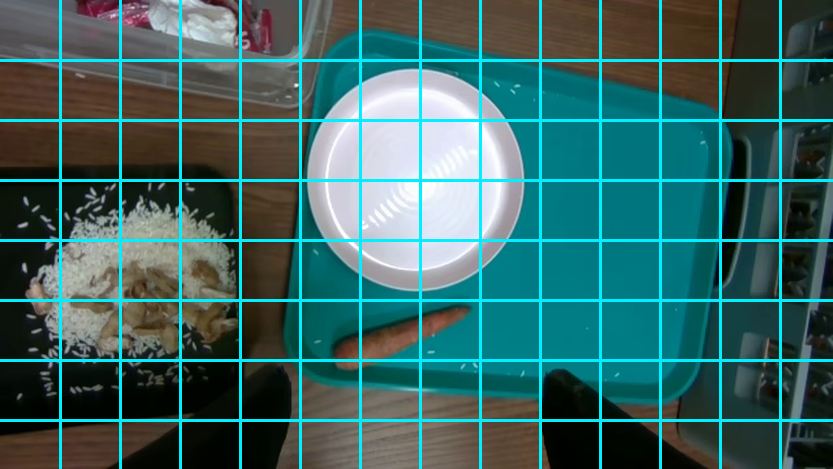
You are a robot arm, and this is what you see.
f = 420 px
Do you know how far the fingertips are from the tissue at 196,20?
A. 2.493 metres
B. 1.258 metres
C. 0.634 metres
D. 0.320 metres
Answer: D
